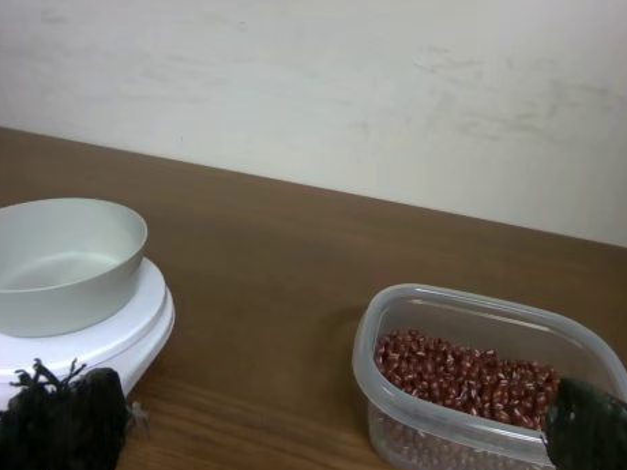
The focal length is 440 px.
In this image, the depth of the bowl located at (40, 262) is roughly three hundred forty-eight millimetres.
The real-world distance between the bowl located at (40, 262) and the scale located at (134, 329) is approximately one hundred five millimetres.
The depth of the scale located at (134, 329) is three hundred seven millimetres.
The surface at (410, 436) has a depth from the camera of two hundred forty-three millimetres.
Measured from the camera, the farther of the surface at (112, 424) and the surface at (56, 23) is the surface at (56, 23).
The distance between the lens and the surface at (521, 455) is two hundred twelve millimetres.
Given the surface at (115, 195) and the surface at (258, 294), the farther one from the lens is the surface at (115, 195).
